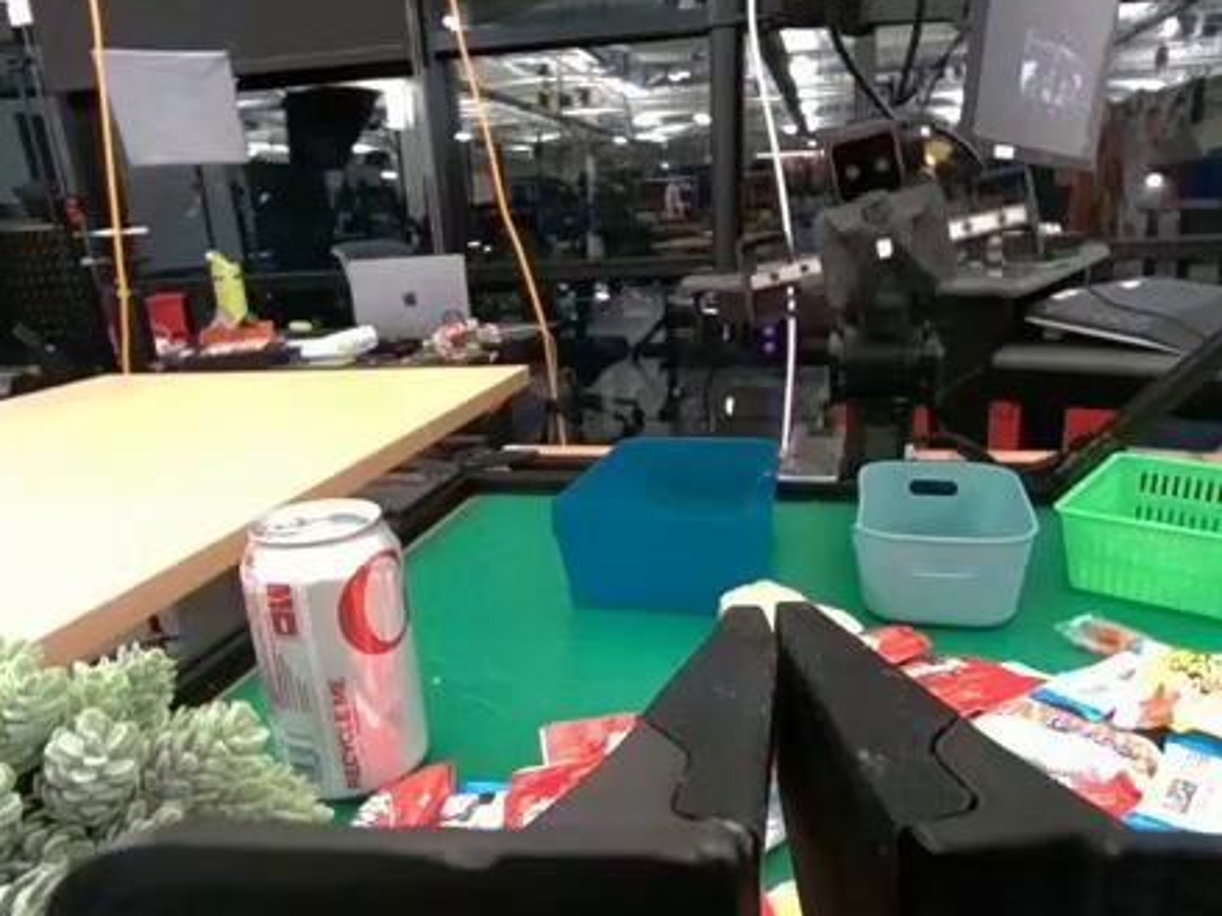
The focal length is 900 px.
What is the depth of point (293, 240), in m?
3.337
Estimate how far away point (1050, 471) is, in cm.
71.5
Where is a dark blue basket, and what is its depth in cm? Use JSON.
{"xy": [697, 552], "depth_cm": 56.9}
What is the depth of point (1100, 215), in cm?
321.1
